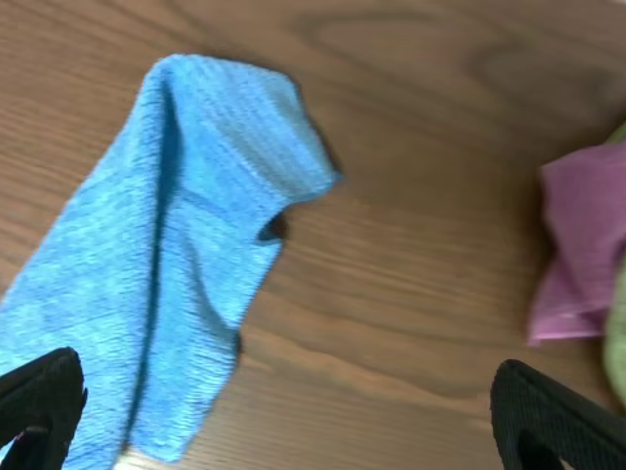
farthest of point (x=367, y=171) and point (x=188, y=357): point (x=367, y=171)
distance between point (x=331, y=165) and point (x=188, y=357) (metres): 0.161
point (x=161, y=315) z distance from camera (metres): 0.273
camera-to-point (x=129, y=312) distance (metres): 0.260
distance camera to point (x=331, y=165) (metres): 0.302
